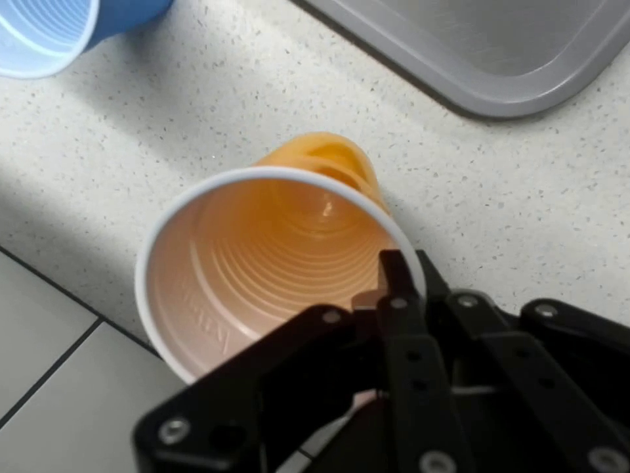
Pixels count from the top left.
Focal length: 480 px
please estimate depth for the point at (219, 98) That's 32.5 cm.
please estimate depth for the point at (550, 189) That's 31.1 cm.
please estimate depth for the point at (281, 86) That's 31.4 cm.
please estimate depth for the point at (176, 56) That's 31.8 cm.
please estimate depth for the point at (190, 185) That's 35.9 cm.
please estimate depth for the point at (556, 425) That's 7.7 cm.
